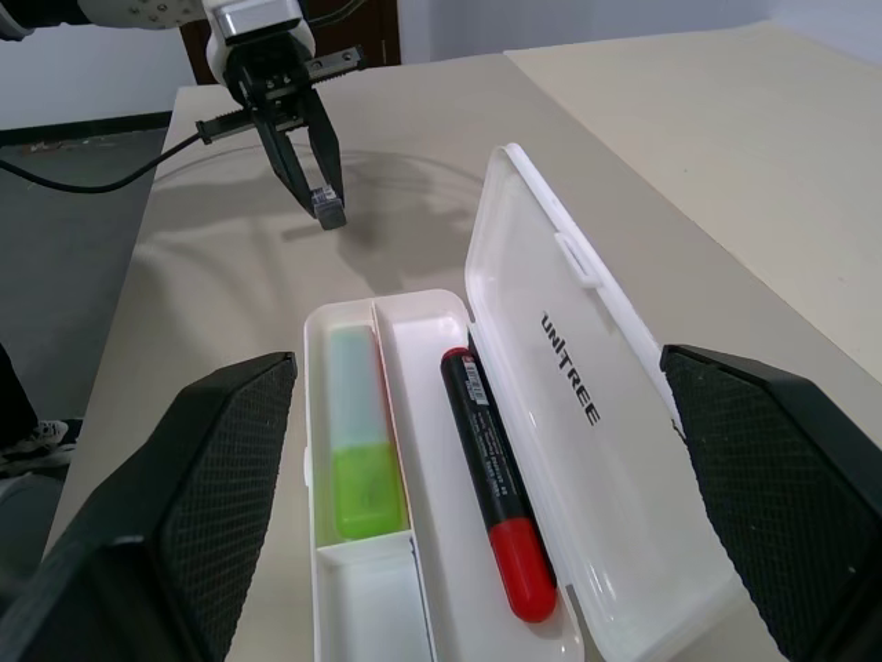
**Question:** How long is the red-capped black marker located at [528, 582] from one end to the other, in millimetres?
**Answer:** That's around 124 mm.

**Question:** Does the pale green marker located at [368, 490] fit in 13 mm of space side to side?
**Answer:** no

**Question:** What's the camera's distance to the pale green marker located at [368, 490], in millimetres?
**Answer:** I'd say 215 mm.

